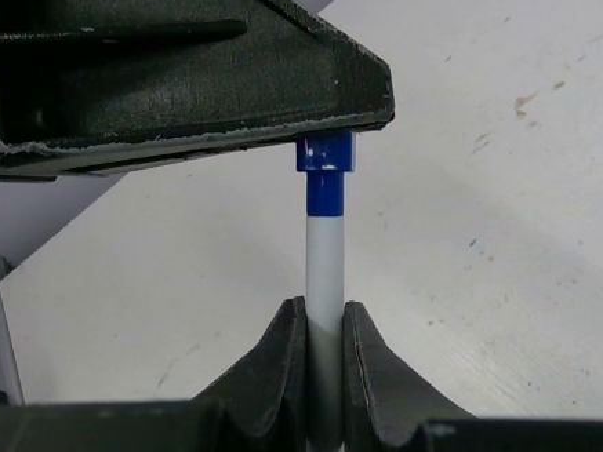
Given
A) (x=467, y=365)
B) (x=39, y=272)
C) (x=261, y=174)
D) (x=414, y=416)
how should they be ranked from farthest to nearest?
(x=39, y=272) → (x=261, y=174) → (x=467, y=365) → (x=414, y=416)

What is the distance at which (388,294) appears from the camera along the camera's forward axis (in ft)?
1.209

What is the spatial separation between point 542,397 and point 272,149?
319 millimetres

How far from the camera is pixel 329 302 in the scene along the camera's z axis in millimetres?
131

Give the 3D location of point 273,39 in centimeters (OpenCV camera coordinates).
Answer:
(-0.6, -3.8, 11.2)

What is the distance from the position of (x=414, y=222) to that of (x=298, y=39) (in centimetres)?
29.5

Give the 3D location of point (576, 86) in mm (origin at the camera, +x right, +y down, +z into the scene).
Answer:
(207, -106, 397)

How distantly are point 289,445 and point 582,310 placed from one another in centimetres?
27.9

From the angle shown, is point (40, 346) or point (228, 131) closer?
point (228, 131)

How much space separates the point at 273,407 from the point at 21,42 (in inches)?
3.15

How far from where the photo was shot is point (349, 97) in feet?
0.369

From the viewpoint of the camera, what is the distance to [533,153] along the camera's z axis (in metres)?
0.380

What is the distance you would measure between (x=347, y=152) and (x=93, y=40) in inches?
2.20

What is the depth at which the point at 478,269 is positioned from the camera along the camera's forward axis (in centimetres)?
34.9

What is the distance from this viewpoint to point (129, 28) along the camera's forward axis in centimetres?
10.9

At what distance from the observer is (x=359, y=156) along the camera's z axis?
1.494 feet

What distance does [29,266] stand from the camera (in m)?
0.579

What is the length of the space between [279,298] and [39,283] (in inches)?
11.25

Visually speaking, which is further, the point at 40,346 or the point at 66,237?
the point at 66,237

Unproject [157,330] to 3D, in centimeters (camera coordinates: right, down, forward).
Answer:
(-11.6, 8.5, 44.6)

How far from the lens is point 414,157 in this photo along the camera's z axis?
1.403 ft

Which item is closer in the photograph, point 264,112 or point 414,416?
point 414,416

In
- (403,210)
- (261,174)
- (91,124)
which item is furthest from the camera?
(261,174)
